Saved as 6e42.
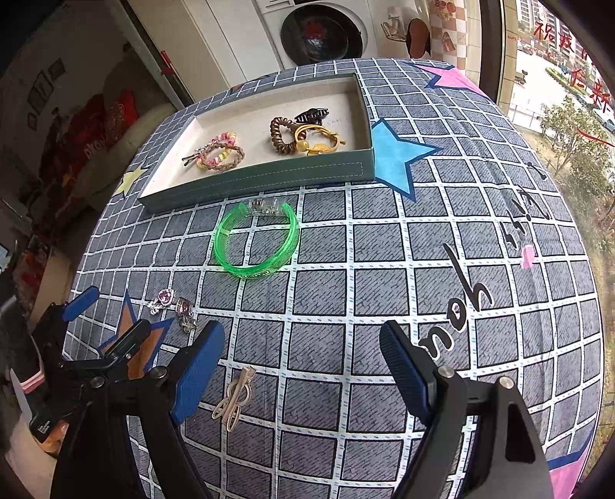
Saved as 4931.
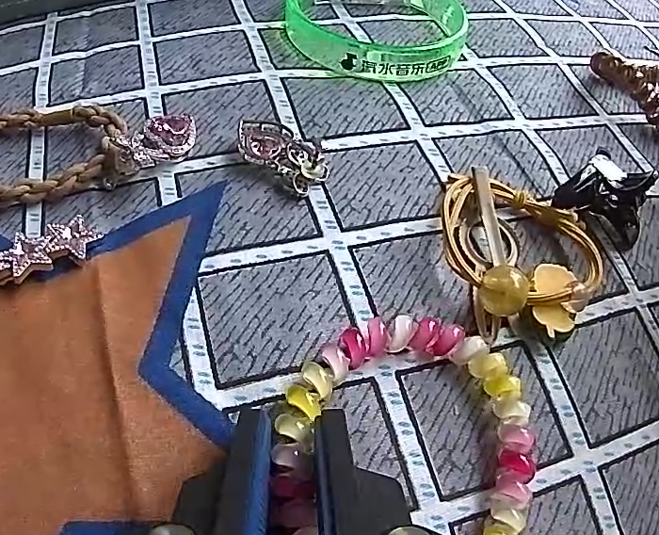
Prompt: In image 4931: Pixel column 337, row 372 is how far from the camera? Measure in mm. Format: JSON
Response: {"result_mm": 135}

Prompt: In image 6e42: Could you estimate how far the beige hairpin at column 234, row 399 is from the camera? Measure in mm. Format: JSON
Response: {"result_mm": 143}

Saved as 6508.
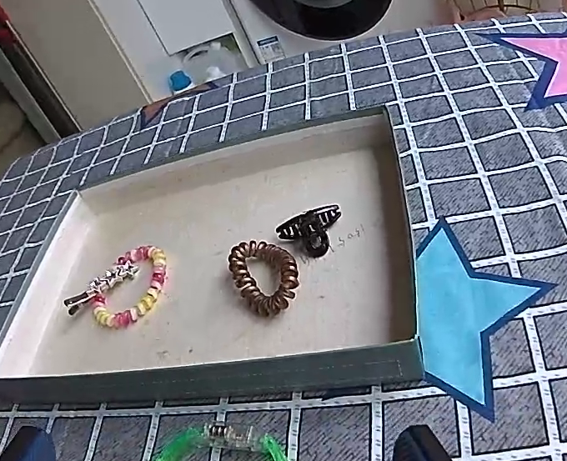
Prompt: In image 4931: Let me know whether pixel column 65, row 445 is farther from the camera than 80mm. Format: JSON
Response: {"result": true}

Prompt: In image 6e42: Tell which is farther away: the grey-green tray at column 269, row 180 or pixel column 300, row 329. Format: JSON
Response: {"result": "grey-green tray at column 269, row 180"}

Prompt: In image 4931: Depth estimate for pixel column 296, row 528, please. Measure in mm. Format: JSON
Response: {"result_mm": 112}

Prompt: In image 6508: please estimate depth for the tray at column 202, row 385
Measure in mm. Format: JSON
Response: {"result_mm": 264}

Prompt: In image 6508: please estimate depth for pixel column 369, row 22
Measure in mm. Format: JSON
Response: {"result_mm": 1285}

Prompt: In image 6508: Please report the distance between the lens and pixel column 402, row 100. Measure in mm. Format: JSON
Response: {"result_mm": 434}

